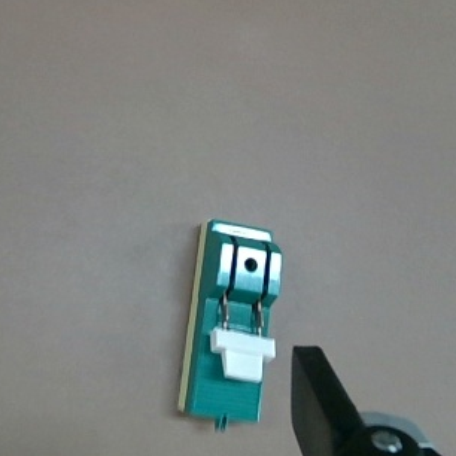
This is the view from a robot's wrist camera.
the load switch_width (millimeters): 50
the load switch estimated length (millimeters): 120
